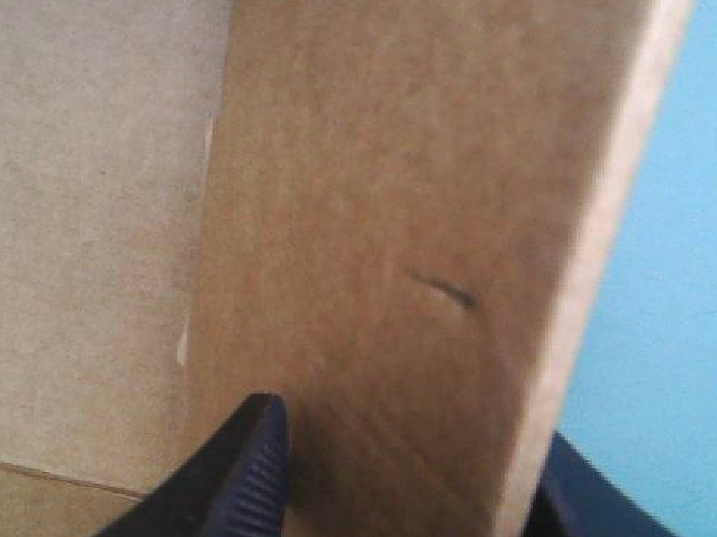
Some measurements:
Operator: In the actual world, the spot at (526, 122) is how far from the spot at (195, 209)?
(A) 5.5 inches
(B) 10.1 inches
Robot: (A) 5.5 inches
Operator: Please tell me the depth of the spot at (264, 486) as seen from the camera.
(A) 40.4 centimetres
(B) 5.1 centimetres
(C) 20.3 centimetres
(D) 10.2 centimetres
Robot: (D) 10.2 centimetres
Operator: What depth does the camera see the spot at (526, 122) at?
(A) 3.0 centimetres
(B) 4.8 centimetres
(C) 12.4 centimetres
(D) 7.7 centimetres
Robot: (D) 7.7 centimetres
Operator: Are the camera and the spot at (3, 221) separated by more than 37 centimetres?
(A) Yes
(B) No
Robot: (B) No
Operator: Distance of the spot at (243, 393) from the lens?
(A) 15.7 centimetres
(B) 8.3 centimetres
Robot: (A) 15.7 centimetres
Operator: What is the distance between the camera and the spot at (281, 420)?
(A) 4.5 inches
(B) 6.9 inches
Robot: (A) 4.5 inches
